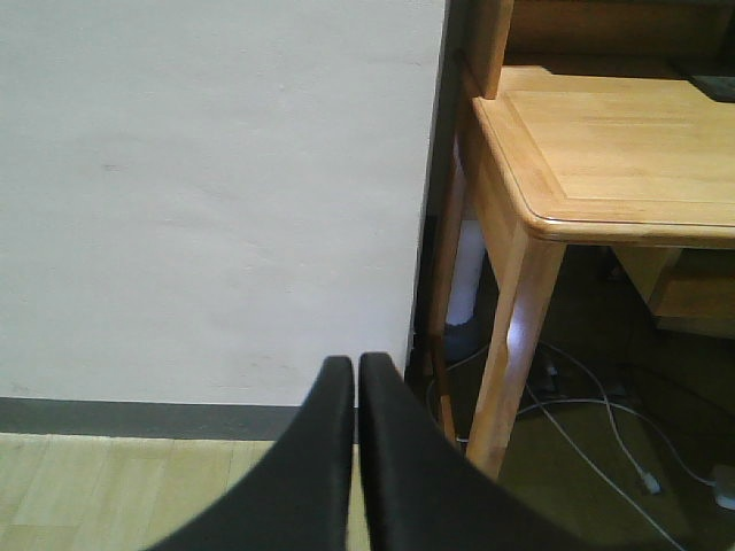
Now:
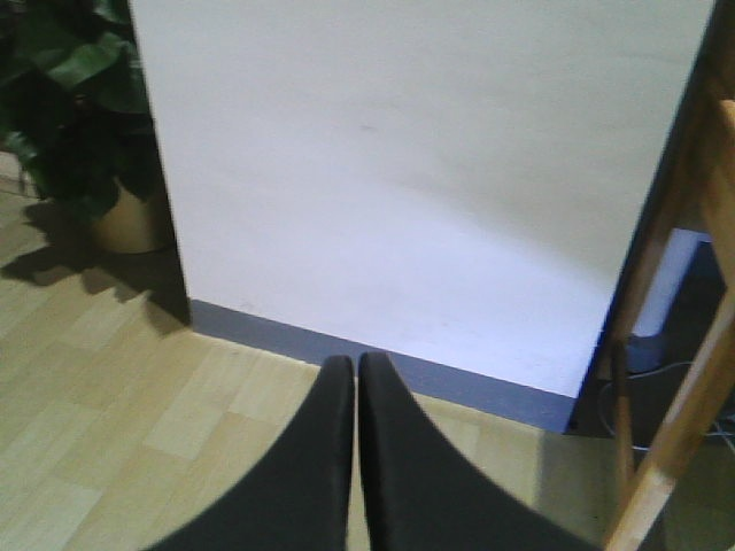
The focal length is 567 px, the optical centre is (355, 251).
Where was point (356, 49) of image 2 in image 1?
[69, 77]
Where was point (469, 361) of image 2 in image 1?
[290, 395]
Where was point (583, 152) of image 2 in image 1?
[353, 166]
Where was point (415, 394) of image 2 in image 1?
[242, 441]
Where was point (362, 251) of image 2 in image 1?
[142, 305]
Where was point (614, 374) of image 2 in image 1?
[435, 370]
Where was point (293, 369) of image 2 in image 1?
[94, 449]
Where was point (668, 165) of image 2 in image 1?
[446, 162]
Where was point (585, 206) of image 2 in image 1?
[367, 221]
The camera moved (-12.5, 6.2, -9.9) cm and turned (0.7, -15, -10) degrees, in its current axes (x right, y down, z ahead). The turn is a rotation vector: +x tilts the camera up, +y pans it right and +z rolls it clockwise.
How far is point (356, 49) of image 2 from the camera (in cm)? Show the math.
In image 1: (69, 77)
Lens distortion: small
Corrected for the turn = (69, 77) rotated by (-0.7, 15, 10) degrees = (267, 68)
Disparity in x = 267 − 356 = -89 px
Pixels from centre = 267 − 355 = -88 px
Depth = (focal length × move right − pixels from centre × move ahead) ÷ disparity = (567 × (-12.5) − (-88) × (-9.9)) ÷ (-89) = (-7087.5 − 871.2) ÷ (-89) = -7958.7 ÷ (-89) = 89.4 cm
